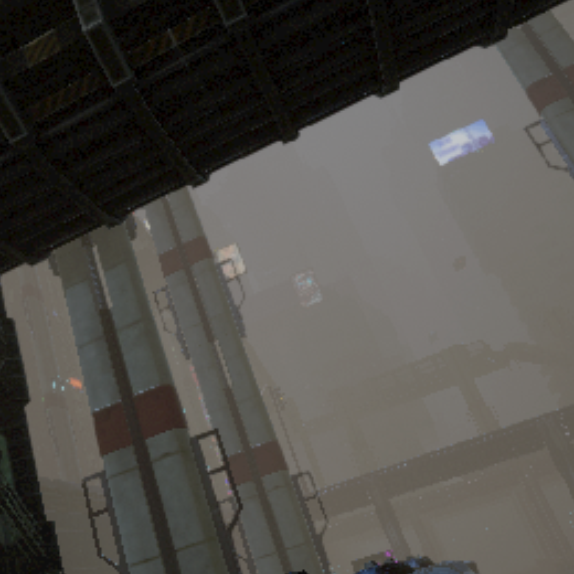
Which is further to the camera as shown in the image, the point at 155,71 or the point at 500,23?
the point at 500,23

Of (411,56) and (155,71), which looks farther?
(411,56)

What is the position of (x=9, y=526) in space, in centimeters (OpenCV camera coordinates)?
(-367, 316, 876)

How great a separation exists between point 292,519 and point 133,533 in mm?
10594

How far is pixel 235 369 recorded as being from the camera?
1085 inches

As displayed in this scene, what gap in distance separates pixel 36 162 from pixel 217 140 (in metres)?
2.26

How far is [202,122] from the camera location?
27.4 ft

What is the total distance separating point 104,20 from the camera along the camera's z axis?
280 inches

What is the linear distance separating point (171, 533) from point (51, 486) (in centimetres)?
2312

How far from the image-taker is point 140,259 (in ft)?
227

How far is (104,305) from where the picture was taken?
1774cm

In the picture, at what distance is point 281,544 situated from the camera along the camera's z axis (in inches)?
989

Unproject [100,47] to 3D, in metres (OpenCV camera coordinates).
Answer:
(-1.99, -2.53, 7.15)

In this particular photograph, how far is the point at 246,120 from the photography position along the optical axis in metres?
8.69

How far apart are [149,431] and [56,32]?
431 inches

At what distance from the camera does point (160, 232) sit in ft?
99.1

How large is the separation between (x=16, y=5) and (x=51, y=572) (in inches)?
271

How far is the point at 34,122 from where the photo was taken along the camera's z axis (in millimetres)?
7460

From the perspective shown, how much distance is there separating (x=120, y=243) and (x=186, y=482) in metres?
6.40

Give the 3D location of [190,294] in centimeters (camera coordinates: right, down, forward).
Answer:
(-416, 30, 2893)
